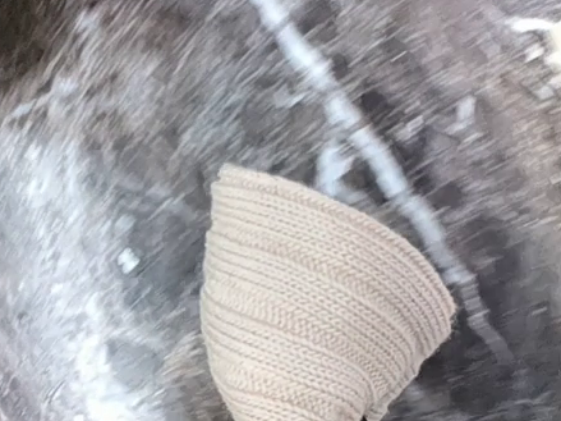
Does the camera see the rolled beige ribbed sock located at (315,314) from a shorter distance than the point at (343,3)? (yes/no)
yes

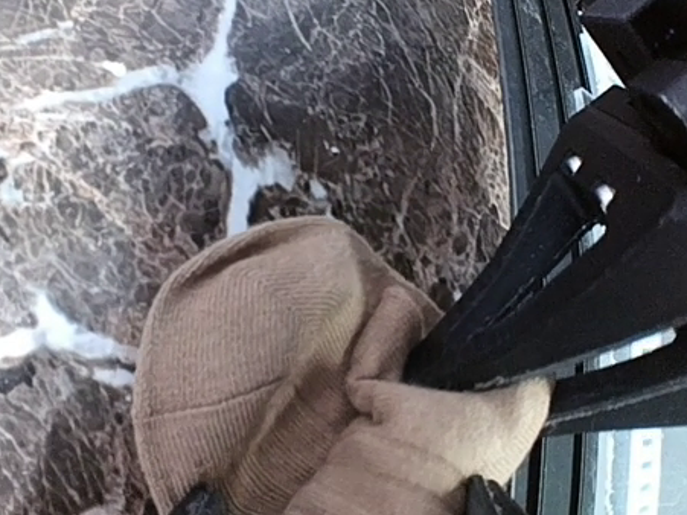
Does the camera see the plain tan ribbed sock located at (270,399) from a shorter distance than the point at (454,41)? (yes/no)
yes

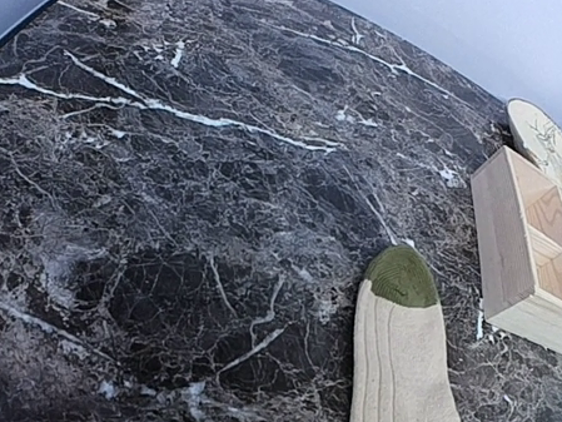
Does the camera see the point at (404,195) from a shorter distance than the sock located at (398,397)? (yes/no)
no

